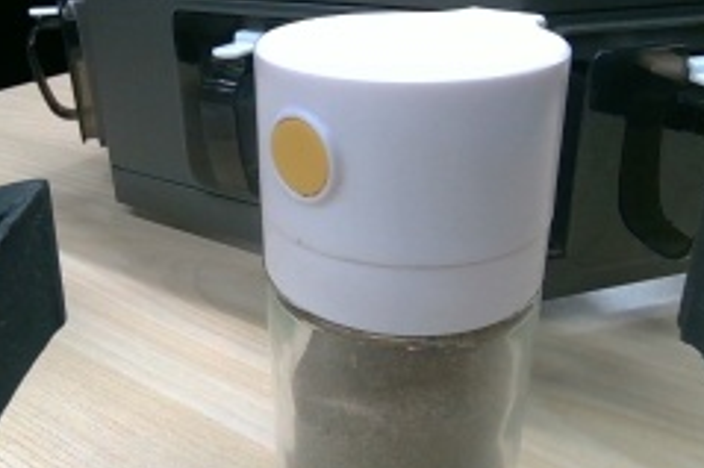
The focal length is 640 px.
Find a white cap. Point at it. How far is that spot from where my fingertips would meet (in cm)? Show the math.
Where the fingertips would meet: pixel (359, 193), depth ~ 11.2 cm
White cap: pixel (410, 98), depth ~ 10.8 cm
Ahead = object depth - fingertip depth = 10.8 - 11.2 = -0.4 cm
Right of the fingertips ~ 0.8 cm
Down from the fingertips ~ -1.6 cm
Straight-line distance = sqrt(ahead**2 + right**2 + down**2) = sqrt((-0.4)**2 + 0.8**2 + (-1.6)**2) = 1.8 cm
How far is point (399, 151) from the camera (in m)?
0.112
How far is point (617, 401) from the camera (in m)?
0.240
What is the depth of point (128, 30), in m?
0.337
